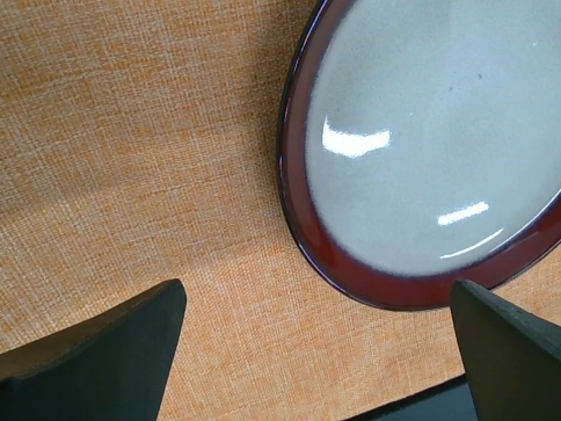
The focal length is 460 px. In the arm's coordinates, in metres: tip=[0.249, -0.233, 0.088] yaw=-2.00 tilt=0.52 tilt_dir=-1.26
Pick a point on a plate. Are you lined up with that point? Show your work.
Plate: pixel (468, 93)
Spot straight below the gripper: (257, 201)
Error right in the picture ≈ 0.099 m
Error up in the picture ≈ 0.041 m
Picture right, in the arm's axes = (cos(yaw), sin(yaw)) = (cos(-2.00), sin(-2.00)) = (-0.416, -0.909)
Picture up, in the arm's axes = (-sin(yaw), cos(yaw)) = (0.909, -0.416)
Move = error right × picture right + error up × picture up = 0.099 × (-0.416, -0.909) + 0.041 × (0.909, -0.416) = (-0.004, -0.107) m
Target = tip + move = (0.249, -0.233) + (-0.004, -0.107) = (0.245, -0.340) m
Length of the move = √((-0.004)² + (-0.107)²) = 0.107 m
Lined up (within 0.02 m)? 0.107 ≥ 0.02, so no
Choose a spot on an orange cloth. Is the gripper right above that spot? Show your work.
Orange cloth: pixel (115, 81)
Spot straight below the gripper: (257, 201)
Error right in the picture ≈ -0.047 m
Error up in the picture ≈ 0.057 m
Picture right, in the arm's axes = (cos(yaw), sin(yaw)) = (cos(-2.00), sin(-2.00)) = (-0.416, -0.909)
Picture up, in the arm's axes = (-sin(yaw), cos(yaw)) = (0.909, -0.416)
Move = error right × picture right + error up × picture up = -0.047 × (-0.416, -0.909) + 0.057 × (0.909, -0.416) = (0.071, 0.019) m
Target = tip + move = (0.249, -0.233) + (0.071, 0.019) = (0.320, -0.214) m
Length of the move = √(0.071² + 0.019²) = 0.073 m
Lined up (within 0.02 m)? 0.073 ≥ 0.02, so no
